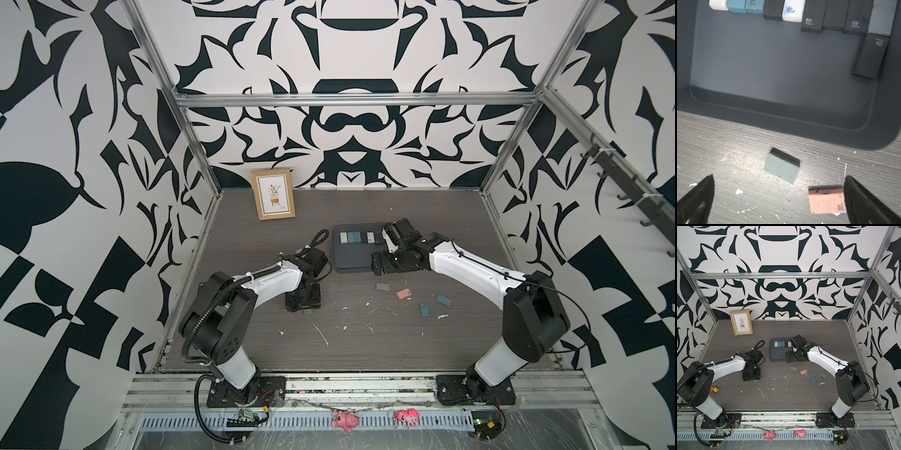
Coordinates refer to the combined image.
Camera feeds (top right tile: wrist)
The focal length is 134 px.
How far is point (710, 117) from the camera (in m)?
0.16
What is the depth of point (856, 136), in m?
0.15
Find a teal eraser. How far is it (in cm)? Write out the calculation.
Pixel: (781, 168)
Endpoints: (766, 157), (798, 173)
Span in the image = √((798 - 766)² + (173 - 157)²) = 36 px
True span ≈ 4.5 cm
Depth = focal length · true span / span in the image = 134 · 4.5 / 36 = 16.8 cm
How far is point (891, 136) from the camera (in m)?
0.13
